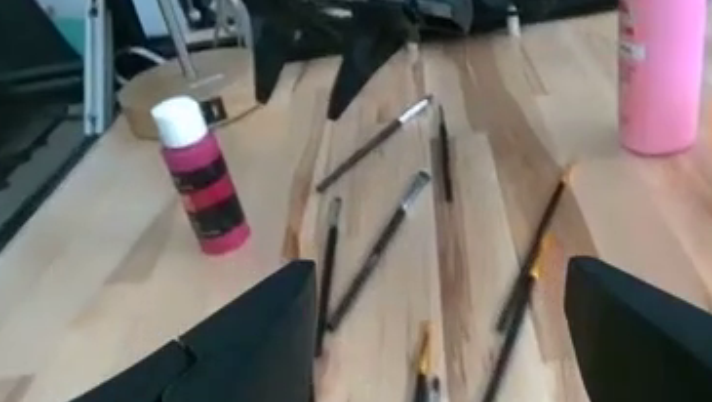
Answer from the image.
The estimated depth of the point at (410, 264) from the camera is 366 mm.
The Euclidean distance from the point at (498, 80) to the point at (96, 289) measures 360 mm.
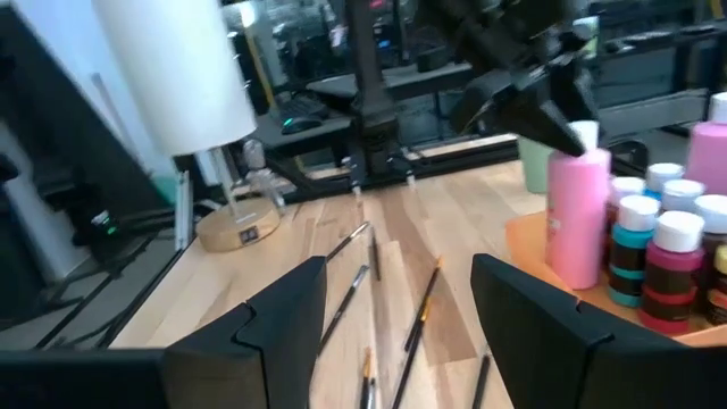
The estimated depth of the point at (491, 208) from the camera is 564 mm.
The Euclidean distance from the point at (452, 270) to the point at (68, 200) measures 746 mm.
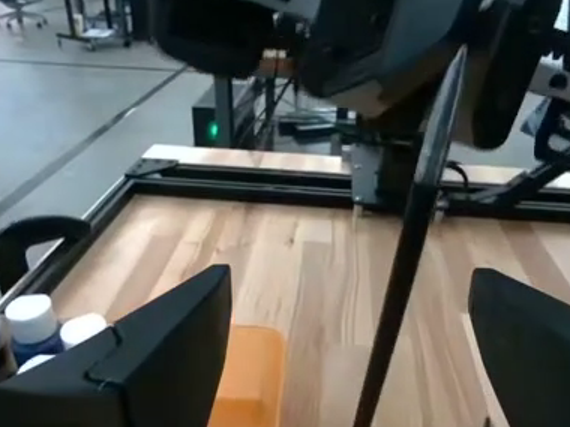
The estimated depth of the point at (176, 261) from the camera is 547 mm.
The Euclidean distance from the point at (102, 252) to the point at (117, 155) measures 2408 mm.
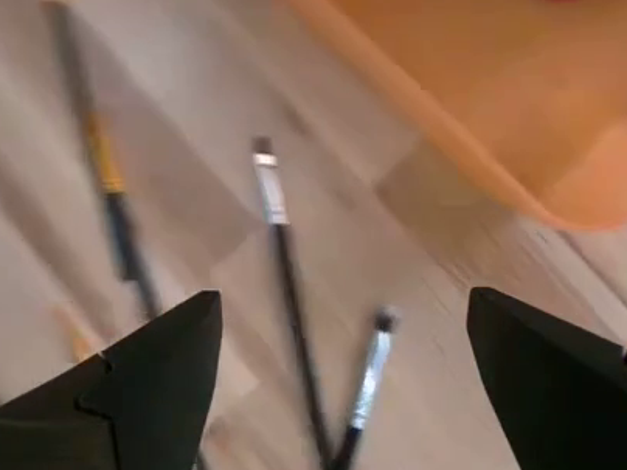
The estimated depth of the point at (500, 405) from the camera is 94 mm.
The Euclidean distance from the point at (69, 363) to the point at (131, 368) measures 181 mm.
